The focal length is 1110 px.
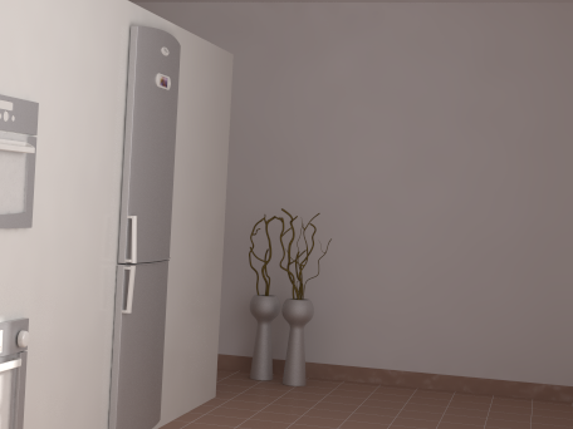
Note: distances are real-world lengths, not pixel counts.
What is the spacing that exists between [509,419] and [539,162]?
170 cm

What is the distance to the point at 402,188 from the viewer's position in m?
7.30

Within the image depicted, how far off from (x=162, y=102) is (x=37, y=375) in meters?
1.53

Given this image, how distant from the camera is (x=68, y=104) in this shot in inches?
168

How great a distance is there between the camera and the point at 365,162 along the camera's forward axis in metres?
7.35

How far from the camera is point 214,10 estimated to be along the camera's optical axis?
7.58 metres

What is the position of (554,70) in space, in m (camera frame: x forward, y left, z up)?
(7.09, -1.69, 0.91)

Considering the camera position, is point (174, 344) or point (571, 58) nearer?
point (174, 344)

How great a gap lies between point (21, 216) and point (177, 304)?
74.9 inches

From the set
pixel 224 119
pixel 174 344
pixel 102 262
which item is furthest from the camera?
pixel 224 119

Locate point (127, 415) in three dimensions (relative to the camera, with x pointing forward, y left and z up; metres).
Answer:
(4.94, 0.71, -0.89)

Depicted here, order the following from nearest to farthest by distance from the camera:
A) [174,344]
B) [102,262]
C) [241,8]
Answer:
[102,262]
[174,344]
[241,8]

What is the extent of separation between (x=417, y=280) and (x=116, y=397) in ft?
9.58

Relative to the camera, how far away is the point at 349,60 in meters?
7.38

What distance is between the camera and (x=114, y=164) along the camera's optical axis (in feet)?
15.7

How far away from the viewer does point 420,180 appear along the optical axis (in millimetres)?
7273

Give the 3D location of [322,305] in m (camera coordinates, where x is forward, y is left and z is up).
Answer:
(7.42, -0.23, -0.60)

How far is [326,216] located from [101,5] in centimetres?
318

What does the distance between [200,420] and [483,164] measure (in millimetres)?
2603

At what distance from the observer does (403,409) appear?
6.46 metres

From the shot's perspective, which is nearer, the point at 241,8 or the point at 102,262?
the point at 102,262

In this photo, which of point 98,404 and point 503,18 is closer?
point 98,404

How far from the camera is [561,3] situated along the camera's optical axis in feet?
23.2
